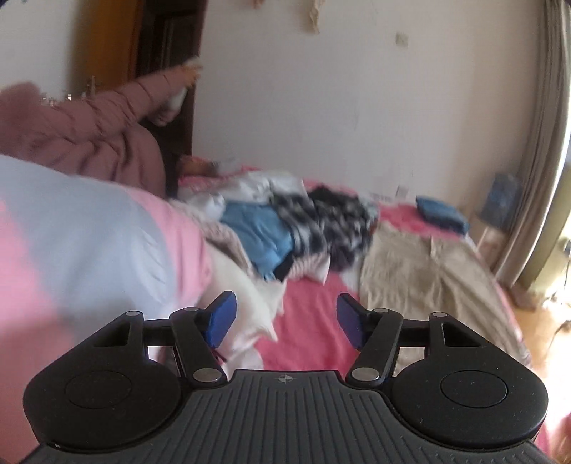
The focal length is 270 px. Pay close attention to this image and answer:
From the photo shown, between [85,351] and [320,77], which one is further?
[320,77]

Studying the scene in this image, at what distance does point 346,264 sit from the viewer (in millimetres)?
637

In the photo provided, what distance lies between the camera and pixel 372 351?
7.0 centimetres

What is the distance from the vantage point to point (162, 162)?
25.68 inches

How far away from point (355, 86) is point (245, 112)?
75.8 centimetres

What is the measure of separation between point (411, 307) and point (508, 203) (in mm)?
1472

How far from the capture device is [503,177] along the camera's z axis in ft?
4.505

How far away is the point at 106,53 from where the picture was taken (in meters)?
1.257

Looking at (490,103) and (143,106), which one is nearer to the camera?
(143,106)

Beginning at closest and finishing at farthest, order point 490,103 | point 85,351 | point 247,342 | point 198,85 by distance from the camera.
point 85,351 → point 247,342 → point 490,103 → point 198,85

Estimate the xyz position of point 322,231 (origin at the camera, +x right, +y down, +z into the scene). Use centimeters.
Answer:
(7.7, -1.4, 58.1)

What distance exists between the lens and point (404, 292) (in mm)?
631

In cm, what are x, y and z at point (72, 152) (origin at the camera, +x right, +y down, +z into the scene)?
(-44.0, -17.4, 40.2)

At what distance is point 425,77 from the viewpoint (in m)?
1.334

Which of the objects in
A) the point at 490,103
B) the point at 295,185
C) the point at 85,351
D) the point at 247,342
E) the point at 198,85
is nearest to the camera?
the point at 85,351

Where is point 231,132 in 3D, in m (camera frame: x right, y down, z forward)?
(-0.394, -0.746, 1.791)

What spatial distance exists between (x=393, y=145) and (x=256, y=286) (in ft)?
5.026

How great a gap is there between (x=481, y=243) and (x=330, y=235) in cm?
161.5

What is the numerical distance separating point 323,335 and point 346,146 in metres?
1.457

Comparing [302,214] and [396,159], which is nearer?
[302,214]

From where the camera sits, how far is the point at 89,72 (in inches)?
47.29

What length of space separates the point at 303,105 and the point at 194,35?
3.375 ft

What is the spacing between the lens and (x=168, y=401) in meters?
0.049
